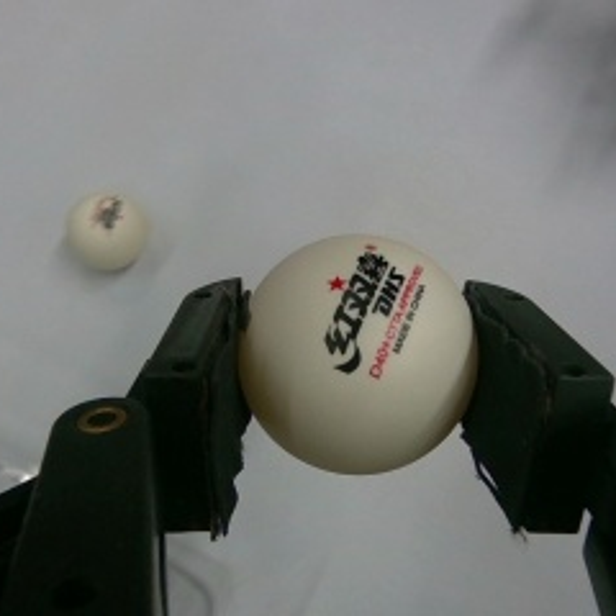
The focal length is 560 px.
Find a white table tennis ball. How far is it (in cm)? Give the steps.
Pixel: (106, 222)
Edges: (68, 232), (147, 232)
Size in the image = 147 − 68 = 79 px
Actual size ≈ 3.7 cm
Depth = focal length × actual size / size in the image = 560 × 3.7 / 79 = 26.2 cm
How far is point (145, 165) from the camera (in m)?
0.321
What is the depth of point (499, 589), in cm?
26.0
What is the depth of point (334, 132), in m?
0.332
